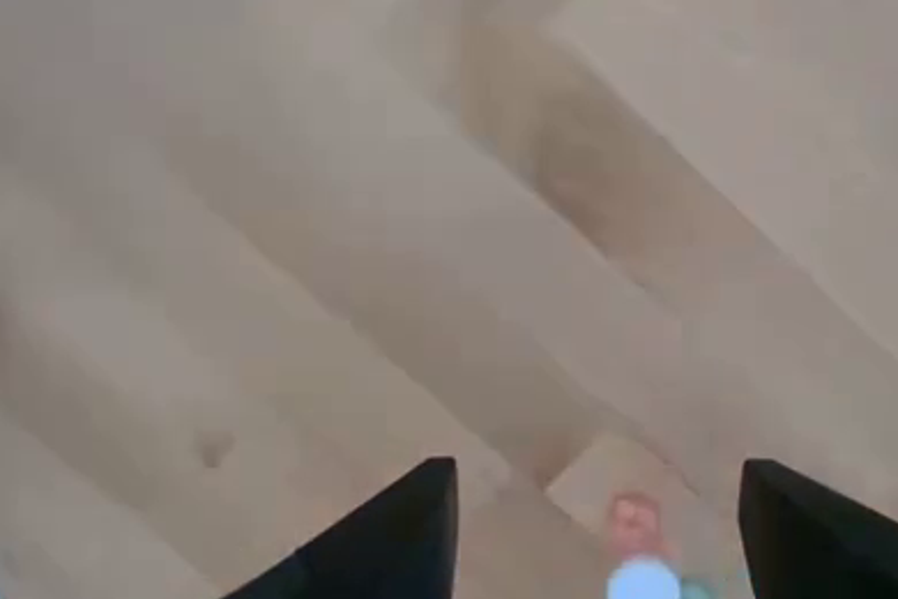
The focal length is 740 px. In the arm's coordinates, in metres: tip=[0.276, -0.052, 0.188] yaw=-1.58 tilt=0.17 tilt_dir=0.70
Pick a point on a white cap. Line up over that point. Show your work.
White cap: at (643, 588)
Going straight down, the gripper lands at: (617, 295)
Offset right in the image ≈ 0.013 m
Offset up in the image ≈ -0.100 m
Image right, in the arm's axes = (cos(yaw), sin(yaw)) = (cos(-1.58), sin(-1.58)) = (-0.009, -1.000)
Image up, in the arm's axes = (-sin(yaw), cos(yaw)) = (1.000, -0.009)
Move = offset right × image right + offset up × image up = 0.013 × (-0.009, -1.000) + (-0.100) × (1.000, -0.009) = (-0.100, -0.012) m
Target = tip + move = (0.276, -0.052) + (-0.100, -0.012) = (0.176, -0.064) m
Distance to move = √((-0.100)² + (-0.012)²) = 0.101 m
Lined up before moving (within 0.02 m)? 0.101 ≥ 0.02, so no
